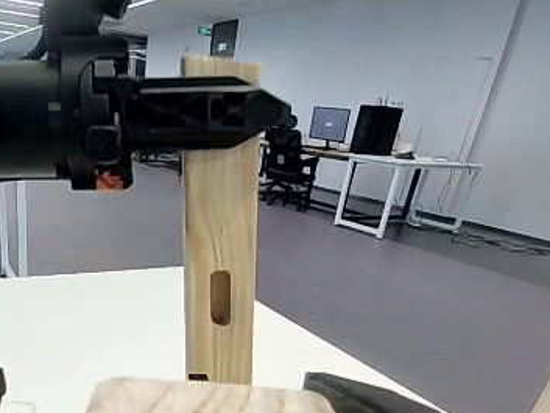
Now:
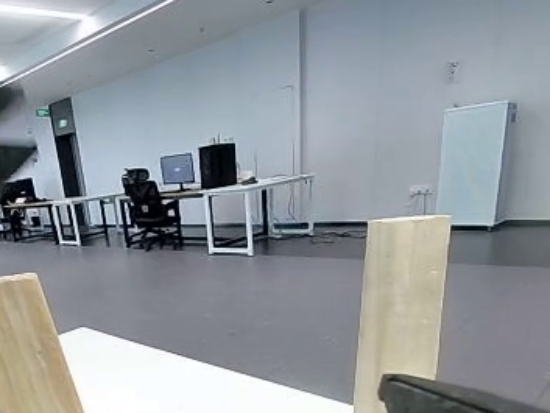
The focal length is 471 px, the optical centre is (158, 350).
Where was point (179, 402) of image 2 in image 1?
[284, 366]
